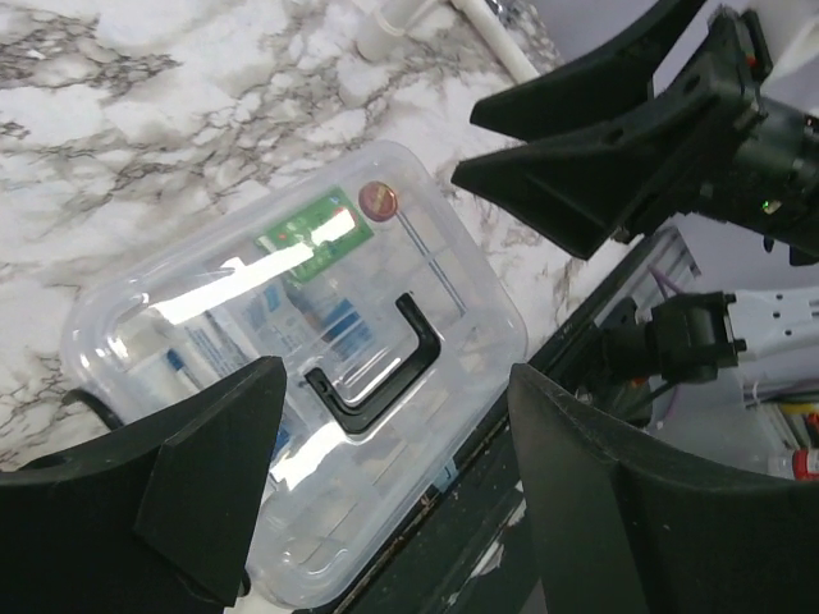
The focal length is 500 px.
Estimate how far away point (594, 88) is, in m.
0.26
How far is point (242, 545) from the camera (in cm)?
11.5
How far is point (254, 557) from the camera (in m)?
0.20
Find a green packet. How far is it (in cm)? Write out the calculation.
Location: (330, 227)
Edge pixels: (298, 211), (334, 263)
Size in pixels = sqrt((334 - 298)^2 + (263 - 211)^2) = 63 px
True size ≈ 3.3 cm
Distance = focal length * true size / size in pixels = 500 * 3.3 / 63 = 26.2 cm
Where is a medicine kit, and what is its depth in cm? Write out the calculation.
Location: (351, 275)
Edge pixels: (208, 227), (431, 483)
Size in pixels = sqrt((431 - 208)^2 + (483 - 227)^2) = 340 px
True size ≈ 17.0 cm
Distance = focal length * true size / size in pixels = 500 * 17.0 / 340 = 25.0 cm
